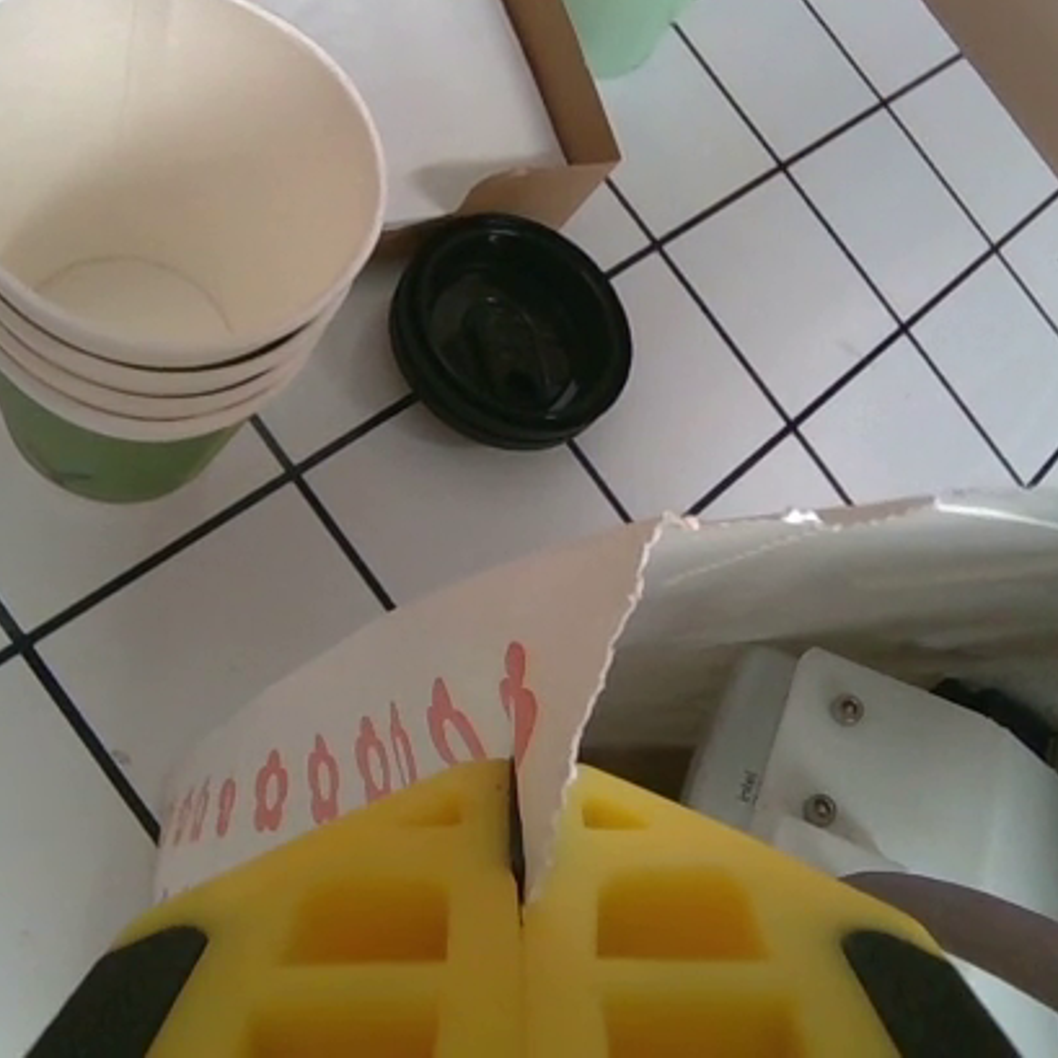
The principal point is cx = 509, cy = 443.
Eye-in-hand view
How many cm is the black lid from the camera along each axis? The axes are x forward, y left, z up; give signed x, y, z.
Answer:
(38.8, 0.2, 4.7)
